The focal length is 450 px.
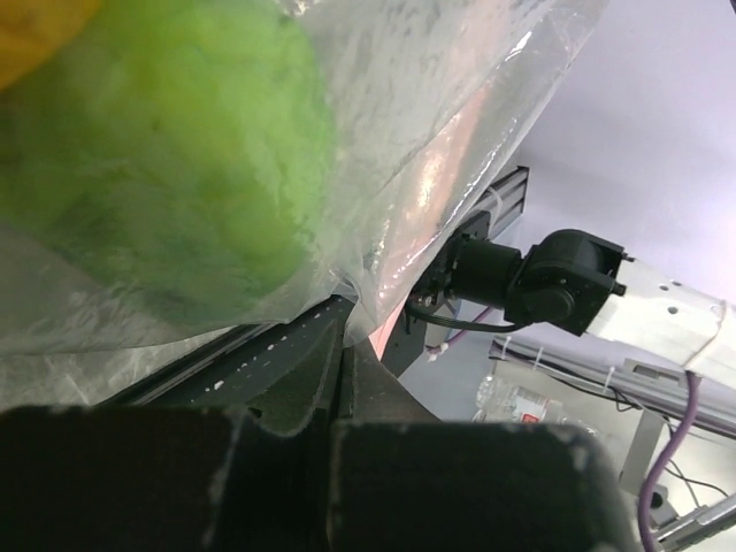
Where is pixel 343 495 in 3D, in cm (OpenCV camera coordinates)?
(-0.2, 1.5, 3.0)

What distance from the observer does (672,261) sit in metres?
0.618

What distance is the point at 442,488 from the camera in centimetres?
3.0

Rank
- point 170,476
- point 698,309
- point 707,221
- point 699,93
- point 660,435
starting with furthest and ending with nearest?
point 660,435 → point 707,221 → point 699,93 → point 698,309 → point 170,476

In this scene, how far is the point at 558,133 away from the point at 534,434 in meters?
0.690

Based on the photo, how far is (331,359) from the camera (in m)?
0.107

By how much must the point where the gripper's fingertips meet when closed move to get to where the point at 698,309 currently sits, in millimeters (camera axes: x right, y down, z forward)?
(269, 7, 203)

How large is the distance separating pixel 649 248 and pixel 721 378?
319mm

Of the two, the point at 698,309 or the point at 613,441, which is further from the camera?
the point at 613,441

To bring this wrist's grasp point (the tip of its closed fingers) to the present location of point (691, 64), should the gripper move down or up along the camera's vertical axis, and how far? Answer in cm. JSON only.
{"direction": "up", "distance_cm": 27.1}

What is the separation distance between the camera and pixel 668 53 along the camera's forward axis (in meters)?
0.534

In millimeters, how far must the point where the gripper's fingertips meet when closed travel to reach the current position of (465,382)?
563

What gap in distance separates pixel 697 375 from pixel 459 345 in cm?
26.7

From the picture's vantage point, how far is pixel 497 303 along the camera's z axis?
0.428m

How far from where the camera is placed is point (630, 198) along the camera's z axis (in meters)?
0.615

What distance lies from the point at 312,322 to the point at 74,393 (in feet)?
0.459

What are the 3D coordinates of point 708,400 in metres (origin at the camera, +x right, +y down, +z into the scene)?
(0.484, 0.172, 0.628)

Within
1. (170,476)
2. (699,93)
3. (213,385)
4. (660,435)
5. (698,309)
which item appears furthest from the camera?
(660,435)

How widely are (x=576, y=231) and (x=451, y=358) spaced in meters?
0.234

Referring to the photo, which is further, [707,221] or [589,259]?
[707,221]

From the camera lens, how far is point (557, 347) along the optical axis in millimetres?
730

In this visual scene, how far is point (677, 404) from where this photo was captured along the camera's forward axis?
0.648 m

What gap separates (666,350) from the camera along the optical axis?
0.367 meters

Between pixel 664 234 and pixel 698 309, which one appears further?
pixel 664 234

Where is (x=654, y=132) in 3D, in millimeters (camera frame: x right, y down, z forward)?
(371, -188, 572)

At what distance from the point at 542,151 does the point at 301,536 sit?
68.4 cm

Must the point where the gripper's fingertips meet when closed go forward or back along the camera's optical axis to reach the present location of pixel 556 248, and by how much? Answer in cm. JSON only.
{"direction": "forward", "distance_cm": 24.4}
